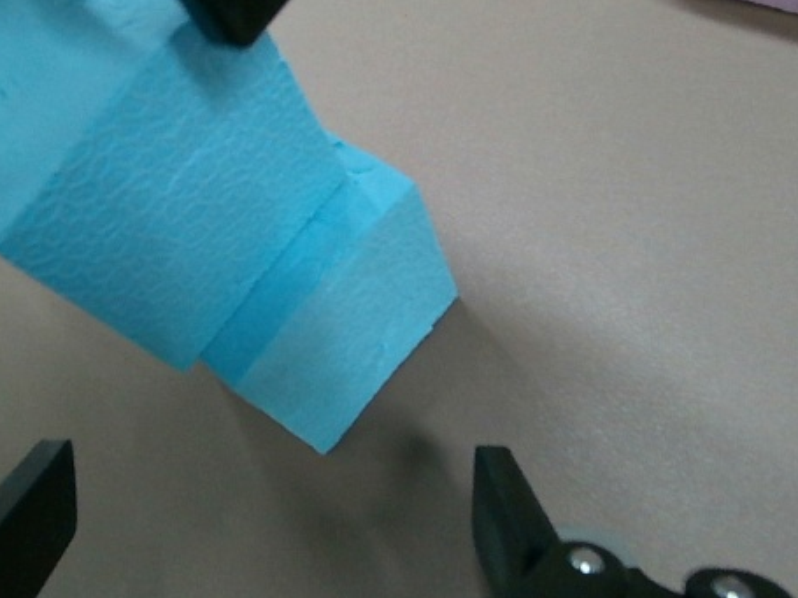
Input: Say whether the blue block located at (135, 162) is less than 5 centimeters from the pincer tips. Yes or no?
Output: no
